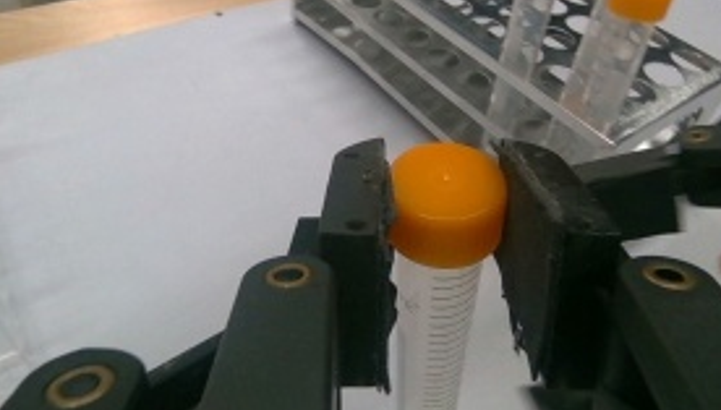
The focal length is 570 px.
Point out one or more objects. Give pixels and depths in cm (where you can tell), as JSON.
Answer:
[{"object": "orange cap", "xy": [448, 205], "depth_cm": 9.2}, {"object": "clear graduated tube", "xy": [432, 348]}]

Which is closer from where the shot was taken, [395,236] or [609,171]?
[395,236]

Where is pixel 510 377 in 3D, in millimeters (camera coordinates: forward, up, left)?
(225, -68, -60)

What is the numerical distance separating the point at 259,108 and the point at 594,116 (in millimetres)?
185

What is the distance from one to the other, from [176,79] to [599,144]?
0.794ft

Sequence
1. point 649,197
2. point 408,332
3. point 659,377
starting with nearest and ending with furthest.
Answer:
1. point 659,377
2. point 408,332
3. point 649,197

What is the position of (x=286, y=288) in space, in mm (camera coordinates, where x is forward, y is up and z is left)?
(70, -10, 9)

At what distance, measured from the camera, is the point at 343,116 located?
0.328 metres

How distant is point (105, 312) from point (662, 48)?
0.902 feet

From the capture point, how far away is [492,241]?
0.095 m

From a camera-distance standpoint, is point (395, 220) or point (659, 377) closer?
point (659, 377)

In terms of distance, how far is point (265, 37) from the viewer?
0.376 m

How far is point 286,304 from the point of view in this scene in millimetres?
67

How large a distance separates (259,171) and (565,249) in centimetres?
23.2

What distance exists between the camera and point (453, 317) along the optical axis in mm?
102

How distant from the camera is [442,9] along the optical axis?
10.81 inches

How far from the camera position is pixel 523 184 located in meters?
0.091

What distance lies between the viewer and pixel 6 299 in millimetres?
228
